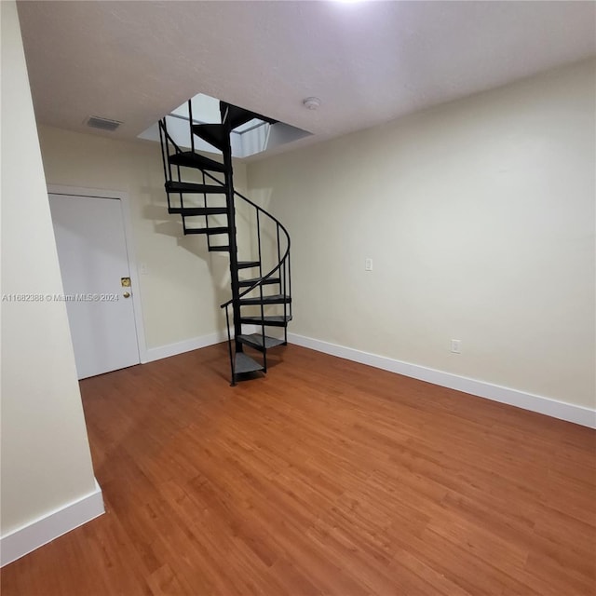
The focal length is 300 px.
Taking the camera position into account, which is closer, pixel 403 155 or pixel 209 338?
pixel 403 155

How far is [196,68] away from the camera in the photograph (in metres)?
1.95

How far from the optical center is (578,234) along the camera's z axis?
2.17 metres

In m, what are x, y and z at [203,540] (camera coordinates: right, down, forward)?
(-0.46, 1.17, 1.47)

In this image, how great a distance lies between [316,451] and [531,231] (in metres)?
2.30

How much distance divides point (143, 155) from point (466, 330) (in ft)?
12.7

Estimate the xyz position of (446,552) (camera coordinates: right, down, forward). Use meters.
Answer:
(0.68, 1.17, 1.39)

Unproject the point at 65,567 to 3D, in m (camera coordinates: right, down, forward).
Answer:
(-1.03, 1.20, 1.36)

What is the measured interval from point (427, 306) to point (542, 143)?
1520 millimetres

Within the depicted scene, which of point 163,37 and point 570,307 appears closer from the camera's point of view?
point 163,37

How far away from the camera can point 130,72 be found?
1987 millimetres

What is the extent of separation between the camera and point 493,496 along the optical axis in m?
1.69

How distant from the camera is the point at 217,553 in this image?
4.60 feet

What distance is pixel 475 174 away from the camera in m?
2.54

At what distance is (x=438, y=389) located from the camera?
292 cm

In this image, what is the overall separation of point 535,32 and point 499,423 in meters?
2.56

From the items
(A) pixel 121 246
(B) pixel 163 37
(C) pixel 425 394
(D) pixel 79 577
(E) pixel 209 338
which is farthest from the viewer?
(E) pixel 209 338

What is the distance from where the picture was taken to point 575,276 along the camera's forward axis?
2.21 metres

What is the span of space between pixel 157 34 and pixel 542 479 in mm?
3343

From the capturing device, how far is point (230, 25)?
1.59 meters

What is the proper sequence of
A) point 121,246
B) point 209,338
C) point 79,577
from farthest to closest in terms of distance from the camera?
point 209,338, point 121,246, point 79,577

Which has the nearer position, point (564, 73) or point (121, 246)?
point (564, 73)

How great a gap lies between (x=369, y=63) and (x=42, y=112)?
2670 millimetres
